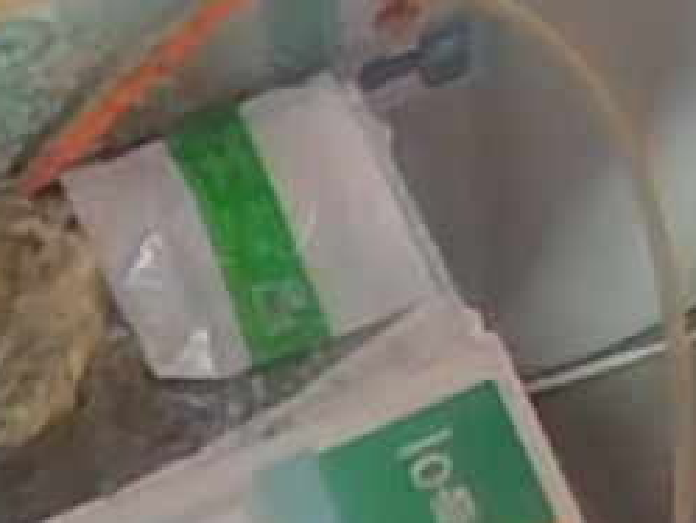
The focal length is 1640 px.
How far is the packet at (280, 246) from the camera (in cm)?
77.7
